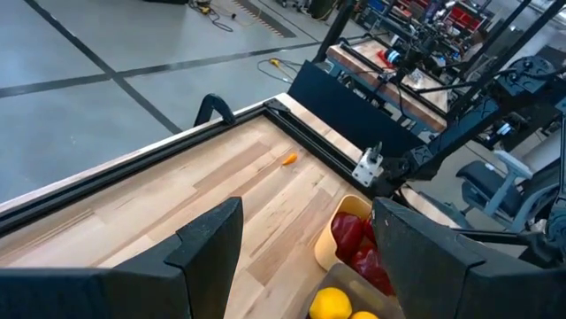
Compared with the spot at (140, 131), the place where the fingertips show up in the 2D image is lower.
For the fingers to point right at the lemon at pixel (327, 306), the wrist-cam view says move down.
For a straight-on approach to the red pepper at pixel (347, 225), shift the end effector 9.9 centimetres right and 22.4 centimetres down.
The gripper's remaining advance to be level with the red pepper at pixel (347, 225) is 34.4 centimetres.
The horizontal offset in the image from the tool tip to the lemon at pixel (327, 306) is 4.9 centimetres right.
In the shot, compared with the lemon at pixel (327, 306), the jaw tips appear higher.
